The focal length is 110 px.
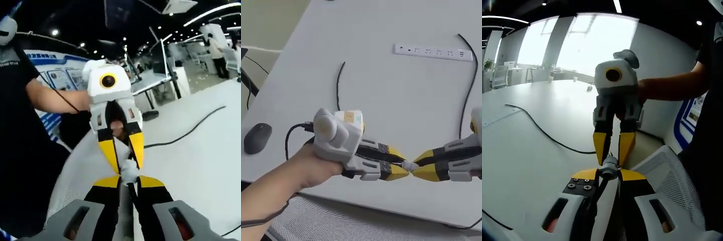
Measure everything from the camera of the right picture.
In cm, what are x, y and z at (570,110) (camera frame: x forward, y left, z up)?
(66.2, 20.2, 6.6)

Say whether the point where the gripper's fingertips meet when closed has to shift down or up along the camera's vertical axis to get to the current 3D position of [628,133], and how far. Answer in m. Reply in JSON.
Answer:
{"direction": "up", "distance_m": 0.042}

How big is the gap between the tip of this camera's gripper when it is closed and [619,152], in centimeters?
3.0

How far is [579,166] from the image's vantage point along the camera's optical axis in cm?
30.5

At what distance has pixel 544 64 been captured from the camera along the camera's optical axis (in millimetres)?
2746

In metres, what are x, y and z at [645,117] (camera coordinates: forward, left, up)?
(2.390, -1.021, 0.068)

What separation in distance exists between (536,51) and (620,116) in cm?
424.5

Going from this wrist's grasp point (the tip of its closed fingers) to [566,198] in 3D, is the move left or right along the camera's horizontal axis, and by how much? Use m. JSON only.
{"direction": "left", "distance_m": 0.035}

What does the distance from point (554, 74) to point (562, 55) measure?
0.72 meters

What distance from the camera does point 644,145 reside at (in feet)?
6.75

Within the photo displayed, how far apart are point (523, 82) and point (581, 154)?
3895 mm

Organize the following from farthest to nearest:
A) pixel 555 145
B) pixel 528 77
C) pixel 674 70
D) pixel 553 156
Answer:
pixel 528 77, pixel 674 70, pixel 555 145, pixel 553 156

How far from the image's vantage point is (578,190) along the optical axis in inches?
2.73

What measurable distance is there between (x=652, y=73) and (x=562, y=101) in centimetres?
210.4

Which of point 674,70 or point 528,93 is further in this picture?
point 674,70

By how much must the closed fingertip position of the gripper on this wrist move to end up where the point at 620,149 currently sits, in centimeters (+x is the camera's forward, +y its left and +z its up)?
(2.2, -1.4, 2.1)

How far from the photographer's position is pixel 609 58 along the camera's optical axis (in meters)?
2.26

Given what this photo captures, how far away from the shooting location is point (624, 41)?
6.551 ft

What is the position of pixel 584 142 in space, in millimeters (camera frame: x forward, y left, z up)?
(417, 74, -89)

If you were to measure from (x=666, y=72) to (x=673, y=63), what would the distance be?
32.2 cm

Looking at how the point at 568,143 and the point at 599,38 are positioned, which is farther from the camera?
the point at 599,38

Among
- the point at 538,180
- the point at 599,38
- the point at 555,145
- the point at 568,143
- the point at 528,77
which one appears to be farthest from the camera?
the point at 528,77

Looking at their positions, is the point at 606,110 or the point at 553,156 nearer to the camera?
the point at 606,110

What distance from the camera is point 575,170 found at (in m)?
0.29

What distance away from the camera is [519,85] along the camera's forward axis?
0.85 meters

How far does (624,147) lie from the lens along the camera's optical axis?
0.14 metres

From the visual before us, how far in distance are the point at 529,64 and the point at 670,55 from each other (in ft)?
14.53
